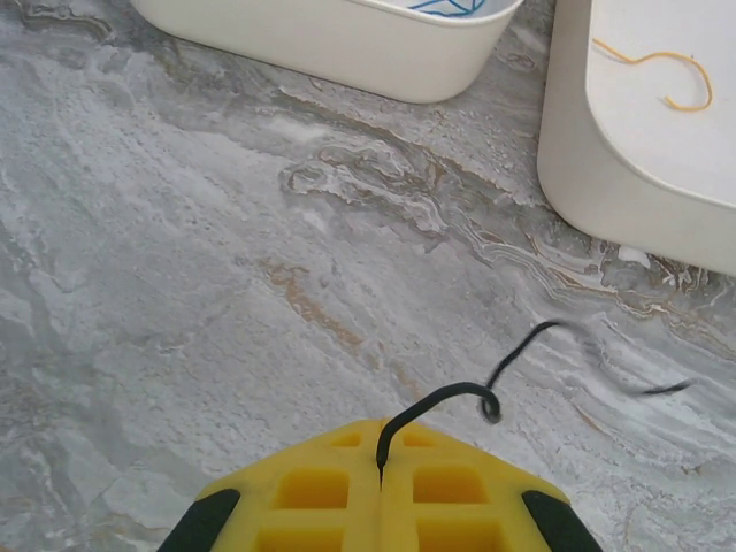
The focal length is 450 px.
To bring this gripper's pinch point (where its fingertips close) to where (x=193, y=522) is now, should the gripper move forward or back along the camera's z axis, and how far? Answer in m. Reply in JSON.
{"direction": "back", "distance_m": 0.036}

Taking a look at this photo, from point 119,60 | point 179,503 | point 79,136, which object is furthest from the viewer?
point 119,60

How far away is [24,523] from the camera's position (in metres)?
0.195

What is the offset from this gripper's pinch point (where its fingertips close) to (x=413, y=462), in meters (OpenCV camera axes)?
(0.005, -0.005, -0.021)

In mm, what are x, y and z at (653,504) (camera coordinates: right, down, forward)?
(146, 119, 232)

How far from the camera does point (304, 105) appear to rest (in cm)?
29.1

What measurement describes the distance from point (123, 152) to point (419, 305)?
194mm

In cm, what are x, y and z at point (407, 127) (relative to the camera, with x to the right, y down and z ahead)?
(2.2, -9.8, 29.5)

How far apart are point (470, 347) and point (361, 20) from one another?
0.185 metres

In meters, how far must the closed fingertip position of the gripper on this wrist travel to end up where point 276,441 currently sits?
0.143

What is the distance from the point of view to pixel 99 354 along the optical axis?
0.731 feet

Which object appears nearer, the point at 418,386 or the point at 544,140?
the point at 418,386

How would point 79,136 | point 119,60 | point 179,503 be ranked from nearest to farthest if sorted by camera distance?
point 179,503, point 79,136, point 119,60

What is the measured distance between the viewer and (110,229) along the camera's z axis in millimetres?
246

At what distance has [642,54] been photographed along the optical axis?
341 mm

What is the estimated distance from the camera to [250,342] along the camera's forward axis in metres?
0.235

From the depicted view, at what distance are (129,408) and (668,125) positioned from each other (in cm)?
38.6

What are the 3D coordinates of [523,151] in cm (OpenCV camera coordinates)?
(10.0, -8.4, 30.1)

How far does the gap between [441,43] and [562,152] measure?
0.089m

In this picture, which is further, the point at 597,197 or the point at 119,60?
the point at 119,60

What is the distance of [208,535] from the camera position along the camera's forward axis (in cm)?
5.5

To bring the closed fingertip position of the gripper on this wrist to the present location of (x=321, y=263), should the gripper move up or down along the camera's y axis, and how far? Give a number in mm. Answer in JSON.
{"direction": "up", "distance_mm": 42}

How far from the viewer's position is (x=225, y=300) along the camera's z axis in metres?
0.241

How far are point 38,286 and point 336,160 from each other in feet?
0.576

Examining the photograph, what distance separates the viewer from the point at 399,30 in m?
0.237

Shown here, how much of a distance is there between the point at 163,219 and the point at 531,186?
225 millimetres

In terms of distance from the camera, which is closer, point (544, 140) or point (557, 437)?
point (557, 437)
